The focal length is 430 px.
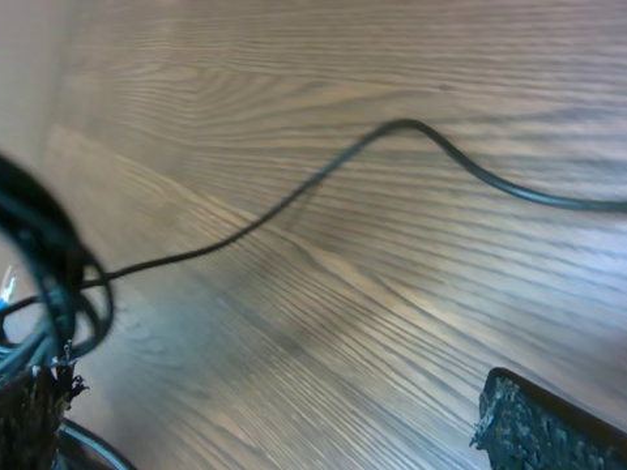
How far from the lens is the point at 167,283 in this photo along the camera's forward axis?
43.4cm

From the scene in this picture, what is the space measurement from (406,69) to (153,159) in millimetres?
322

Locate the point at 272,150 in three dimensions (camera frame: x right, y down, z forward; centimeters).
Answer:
(-3.5, -7.1, 35.6)

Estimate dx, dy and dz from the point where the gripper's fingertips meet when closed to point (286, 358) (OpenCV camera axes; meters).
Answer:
(-0.012, 0.058, 0.223)

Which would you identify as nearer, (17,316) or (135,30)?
(135,30)

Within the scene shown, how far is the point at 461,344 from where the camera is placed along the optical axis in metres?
0.240

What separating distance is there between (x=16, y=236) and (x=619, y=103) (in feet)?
0.832

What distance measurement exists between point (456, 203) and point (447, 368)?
9.4cm

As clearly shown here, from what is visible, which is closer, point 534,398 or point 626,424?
point 534,398

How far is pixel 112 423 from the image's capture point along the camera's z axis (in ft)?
1.547

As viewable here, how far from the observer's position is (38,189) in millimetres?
112

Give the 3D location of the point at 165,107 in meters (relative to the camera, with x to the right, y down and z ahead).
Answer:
(-0.174, -0.150, 0.483)

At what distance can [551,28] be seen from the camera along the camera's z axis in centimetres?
23.1

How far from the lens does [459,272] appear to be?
0.806 ft

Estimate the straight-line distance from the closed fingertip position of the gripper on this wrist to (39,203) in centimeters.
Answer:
8.3

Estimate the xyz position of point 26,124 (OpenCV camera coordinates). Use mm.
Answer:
(-545, -210, 756)

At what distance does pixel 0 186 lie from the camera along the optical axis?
4.14 inches

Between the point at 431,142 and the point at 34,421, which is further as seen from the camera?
the point at 431,142

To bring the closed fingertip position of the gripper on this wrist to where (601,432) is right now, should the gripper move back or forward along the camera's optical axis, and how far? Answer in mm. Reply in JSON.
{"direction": "back", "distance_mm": 26}

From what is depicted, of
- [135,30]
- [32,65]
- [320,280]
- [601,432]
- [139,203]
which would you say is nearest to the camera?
[601,432]

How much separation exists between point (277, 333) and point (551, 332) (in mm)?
184

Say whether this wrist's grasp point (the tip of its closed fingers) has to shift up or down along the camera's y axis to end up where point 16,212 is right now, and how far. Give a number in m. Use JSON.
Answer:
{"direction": "up", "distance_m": 0.041}

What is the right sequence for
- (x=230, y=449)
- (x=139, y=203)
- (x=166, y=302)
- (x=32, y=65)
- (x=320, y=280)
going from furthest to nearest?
(x=32, y=65) → (x=139, y=203) → (x=166, y=302) → (x=230, y=449) → (x=320, y=280)

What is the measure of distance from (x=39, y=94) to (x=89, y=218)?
35.7cm

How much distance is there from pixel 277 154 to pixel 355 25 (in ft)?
0.372

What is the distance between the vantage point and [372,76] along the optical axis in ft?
0.983

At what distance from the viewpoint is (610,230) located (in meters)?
0.205
